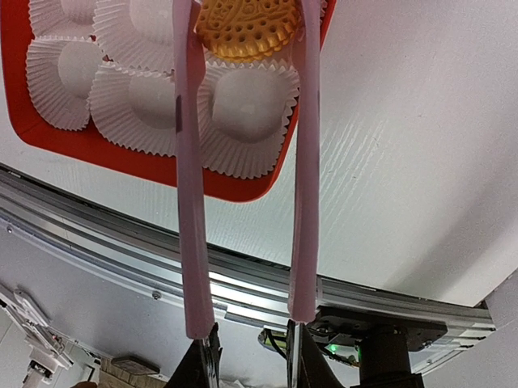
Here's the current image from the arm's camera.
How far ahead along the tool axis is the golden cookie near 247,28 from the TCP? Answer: The golden cookie near 247,28: 7.5 cm.
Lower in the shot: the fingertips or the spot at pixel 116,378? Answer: The spot at pixel 116,378 is lower in the shot.
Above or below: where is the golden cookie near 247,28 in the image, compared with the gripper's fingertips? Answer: The golden cookie near 247,28 appears above the gripper's fingertips in the image.
